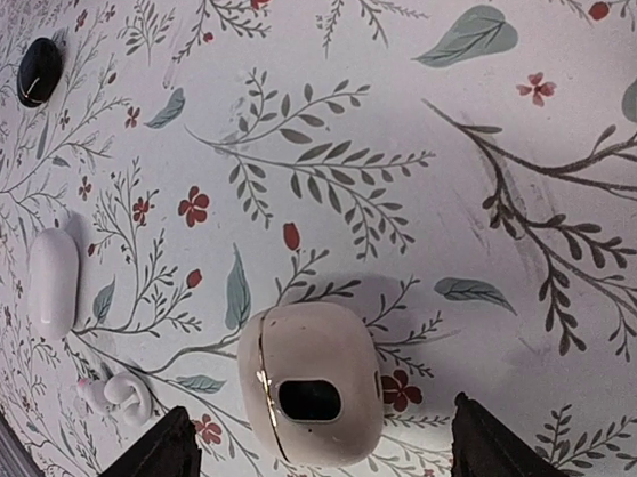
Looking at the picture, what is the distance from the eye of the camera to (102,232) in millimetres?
184

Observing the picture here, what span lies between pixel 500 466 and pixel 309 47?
0.140 metres

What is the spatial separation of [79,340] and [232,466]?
12.3 centimetres

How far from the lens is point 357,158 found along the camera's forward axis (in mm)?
122

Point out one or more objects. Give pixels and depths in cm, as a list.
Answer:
- closed white case (53, 281): 17.8 cm
- white bud (118, 395): 16.2 cm

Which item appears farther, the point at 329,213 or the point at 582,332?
the point at 329,213

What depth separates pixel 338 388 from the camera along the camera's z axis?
0.329 feet

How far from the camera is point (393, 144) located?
0.385ft

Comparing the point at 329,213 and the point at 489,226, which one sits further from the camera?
the point at 329,213

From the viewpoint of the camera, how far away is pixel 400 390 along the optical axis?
115mm

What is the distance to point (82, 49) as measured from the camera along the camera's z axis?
20.8 centimetres

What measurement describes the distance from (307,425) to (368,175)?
7.8cm

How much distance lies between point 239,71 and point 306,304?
0.096 metres

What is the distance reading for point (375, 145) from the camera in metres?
0.120

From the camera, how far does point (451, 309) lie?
0.109 m

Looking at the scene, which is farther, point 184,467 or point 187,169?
point 187,169

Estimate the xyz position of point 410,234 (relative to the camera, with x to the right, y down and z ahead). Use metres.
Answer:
(0.027, -0.001, 0.115)

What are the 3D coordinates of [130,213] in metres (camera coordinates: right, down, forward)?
(-0.091, -0.011, 0.173)
